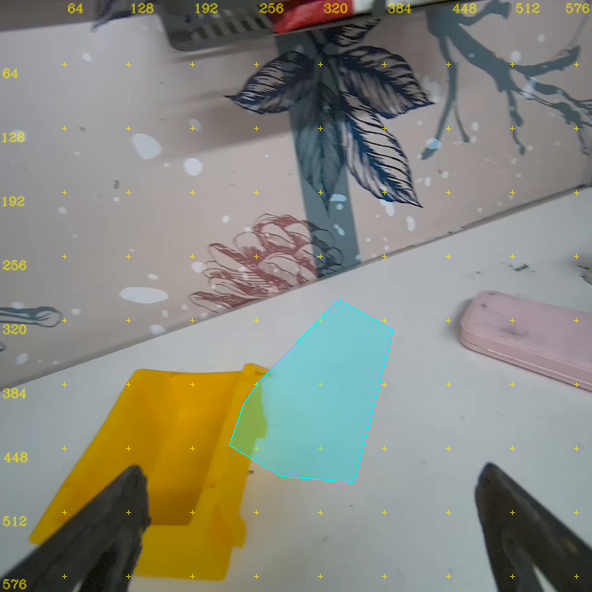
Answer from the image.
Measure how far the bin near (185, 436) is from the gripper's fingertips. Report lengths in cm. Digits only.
30.1
